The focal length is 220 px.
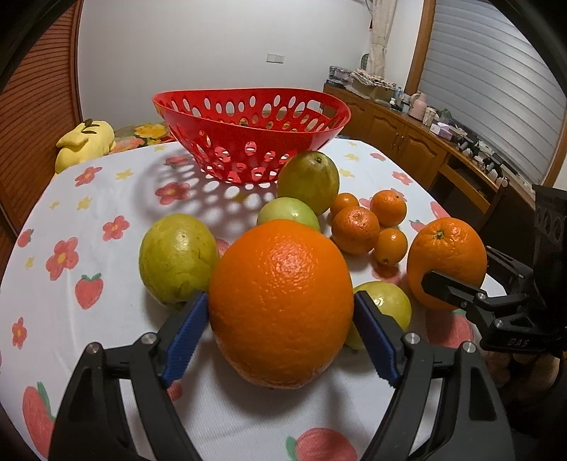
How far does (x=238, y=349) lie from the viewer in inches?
3.25

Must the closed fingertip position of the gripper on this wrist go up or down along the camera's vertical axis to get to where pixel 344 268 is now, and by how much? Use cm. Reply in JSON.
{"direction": "up", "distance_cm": 1.9}

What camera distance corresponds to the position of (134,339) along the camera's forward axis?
11.4 cm

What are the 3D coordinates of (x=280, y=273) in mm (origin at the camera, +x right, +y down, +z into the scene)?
(0, 15, 86)

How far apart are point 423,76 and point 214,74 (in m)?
1.911

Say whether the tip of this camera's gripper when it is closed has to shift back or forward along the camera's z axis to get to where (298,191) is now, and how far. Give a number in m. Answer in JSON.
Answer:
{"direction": "forward", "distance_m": 0.059}

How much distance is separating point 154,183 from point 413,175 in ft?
5.019

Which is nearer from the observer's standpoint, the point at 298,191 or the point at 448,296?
the point at 448,296

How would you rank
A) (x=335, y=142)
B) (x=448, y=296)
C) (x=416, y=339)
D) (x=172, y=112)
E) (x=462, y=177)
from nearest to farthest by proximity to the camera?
(x=416, y=339) → (x=448, y=296) → (x=172, y=112) → (x=335, y=142) → (x=462, y=177)

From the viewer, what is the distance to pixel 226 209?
22.3 centimetres

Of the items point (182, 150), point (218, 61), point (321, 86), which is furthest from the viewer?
point (321, 86)

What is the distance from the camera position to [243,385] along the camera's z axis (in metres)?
0.111

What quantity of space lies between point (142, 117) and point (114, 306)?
2165 mm

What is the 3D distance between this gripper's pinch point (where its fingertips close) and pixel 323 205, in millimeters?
101

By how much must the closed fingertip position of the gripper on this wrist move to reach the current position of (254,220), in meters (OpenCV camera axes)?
(-0.027, -0.050, 0.087)

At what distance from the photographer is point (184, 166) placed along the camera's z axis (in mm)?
272

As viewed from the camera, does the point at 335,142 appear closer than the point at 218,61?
Yes

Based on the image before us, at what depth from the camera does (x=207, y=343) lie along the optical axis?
12.7cm

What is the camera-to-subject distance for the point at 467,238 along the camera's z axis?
0.397 ft

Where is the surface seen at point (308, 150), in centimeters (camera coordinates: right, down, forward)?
(2.7, -8.4, 20.3)

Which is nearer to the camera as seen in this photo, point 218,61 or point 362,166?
point 362,166

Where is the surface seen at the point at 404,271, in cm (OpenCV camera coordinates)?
(12.8, 3.8, 19.8)

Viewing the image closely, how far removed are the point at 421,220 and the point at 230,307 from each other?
29.7cm

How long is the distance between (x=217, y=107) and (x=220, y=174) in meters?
0.163

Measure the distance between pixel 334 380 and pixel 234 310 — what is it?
94 millimetres

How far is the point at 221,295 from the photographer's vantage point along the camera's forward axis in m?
0.092

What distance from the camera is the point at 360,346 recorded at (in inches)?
4.81
